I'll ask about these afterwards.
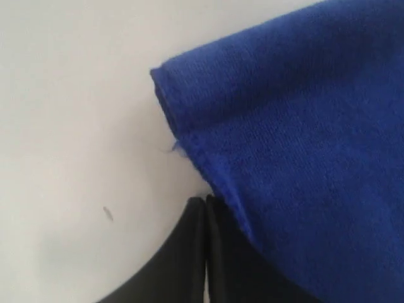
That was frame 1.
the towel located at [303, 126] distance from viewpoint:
11.9 centimeters
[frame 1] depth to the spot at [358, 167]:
11.9 centimeters
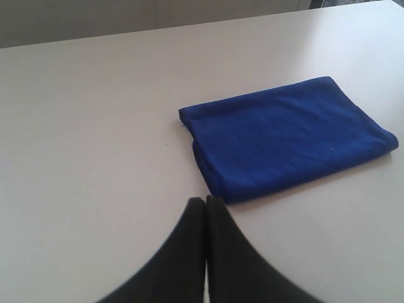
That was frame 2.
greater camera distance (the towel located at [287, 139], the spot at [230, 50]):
the spot at [230, 50]
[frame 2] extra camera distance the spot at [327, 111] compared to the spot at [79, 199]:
12.3 centimeters
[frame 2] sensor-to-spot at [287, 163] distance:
44.2 centimeters
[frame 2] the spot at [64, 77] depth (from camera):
58.4 centimeters
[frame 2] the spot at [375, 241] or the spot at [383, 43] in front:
the spot at [375, 241]
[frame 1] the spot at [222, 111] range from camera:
11.3 centimeters
